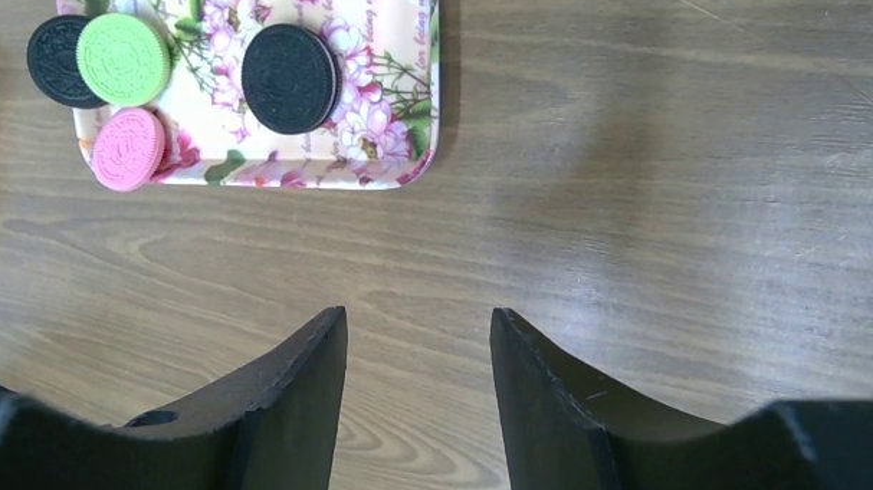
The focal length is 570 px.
Sliding the pink round cookie at (130,145) straight sideways in the image until it meets the black round cookie at (289,74), which direction would it travel: left or right?
right
If the photo is flipped horizontally, on which side of the green round cookie at (122,59) would the black round cookie at (289,74) appear: right or left?
left
Seen from the wrist camera, if the arm fetches the pink round cookie at (130,145) and brings it back to the gripper's starting point, is the trip out a move to the left?
yes
